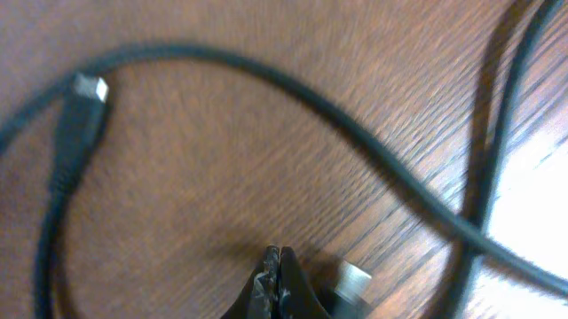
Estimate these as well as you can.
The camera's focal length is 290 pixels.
The range from the camera to the surface at (21,205) is 0.114m.
The camera is separated from the surface at (257,131) by 0.113m.
The surface at (141,34) and the surface at (470,245) are 0.154m apart.
The picture puts the surface at (470,245) at a depth of 0.102m.
From the viewpoint of this photo, the surface at (310,33) is 0.117m away.
The Euclidean distance from the surface at (257,131) to the surface at (321,284) measures 0.062m.
The surface at (141,34) is at a depth of 0.121m.
In camera coordinates, the surface at (169,82) has a depth of 0.118m.
